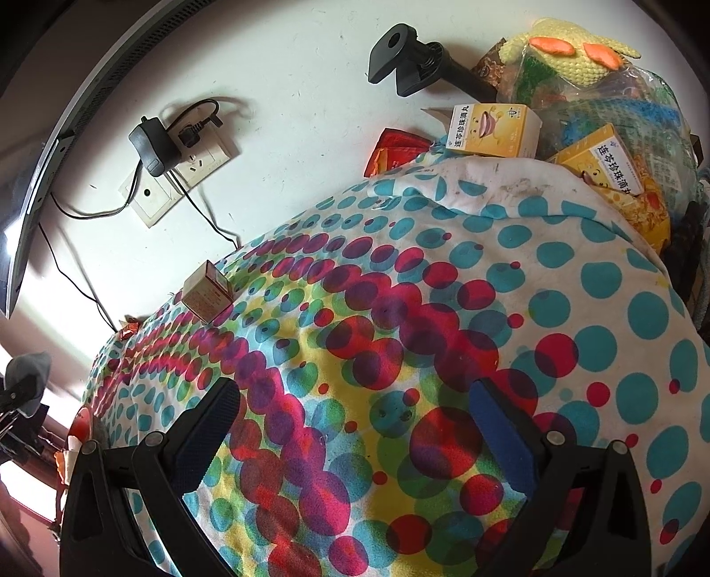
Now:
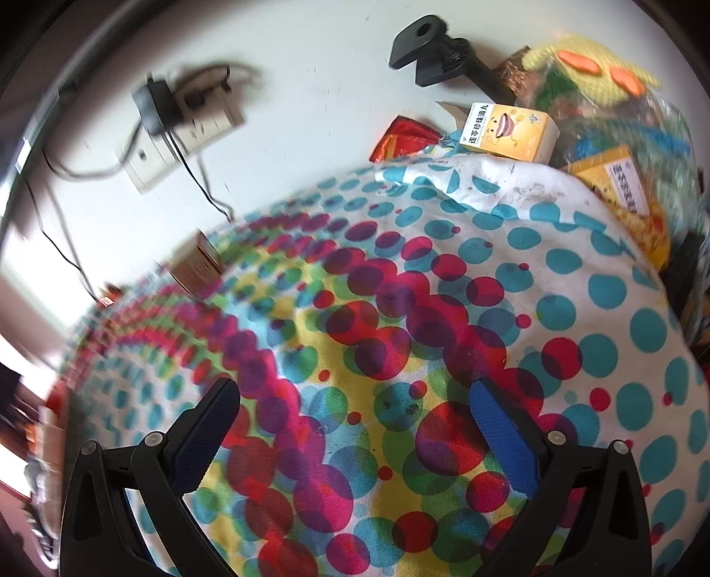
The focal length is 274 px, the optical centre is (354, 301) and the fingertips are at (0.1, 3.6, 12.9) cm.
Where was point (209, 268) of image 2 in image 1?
[219, 295]
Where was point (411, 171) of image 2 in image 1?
[399, 184]
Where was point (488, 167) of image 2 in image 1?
[473, 169]
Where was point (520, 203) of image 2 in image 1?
[508, 201]
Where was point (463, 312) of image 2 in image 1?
[454, 317]
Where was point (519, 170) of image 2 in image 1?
[504, 167]
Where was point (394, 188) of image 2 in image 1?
[387, 201]
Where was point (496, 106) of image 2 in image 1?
[476, 105]
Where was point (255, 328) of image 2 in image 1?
[262, 348]
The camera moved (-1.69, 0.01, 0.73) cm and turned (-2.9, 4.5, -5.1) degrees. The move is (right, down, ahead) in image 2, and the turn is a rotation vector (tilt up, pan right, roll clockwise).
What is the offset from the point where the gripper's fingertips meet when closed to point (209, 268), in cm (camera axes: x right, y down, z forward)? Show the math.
In image 1: (219, 295)
Lens distortion: too large to triangulate
Depth by eye ≈ 24.8 cm
Right of the camera ≈ -14.6 cm
Down from the camera ≈ -3.4 cm
From the fingertips = (right, down, depth) − fingertips = (-14.6, -3.4, 24.8) − (0.1, 3.6, 12.9) = (-14.7, -7.0, 11.9) cm
If I closed now, would that point be between the fingertips? no
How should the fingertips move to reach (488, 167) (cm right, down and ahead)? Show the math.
In image 1: (473, 169)
Lens distortion: too large to triangulate
Depth by eye ≈ 17.9 cm
Right of the camera ≈ 10.7 cm
Down from the camera ≈ -10.6 cm
From the fingertips = (right, down, depth) − fingertips = (10.7, -10.6, 17.9) − (0.1, 3.6, 12.9) = (10.6, -14.2, 5.0) cm
If I closed now, would that point be between the fingertips? no
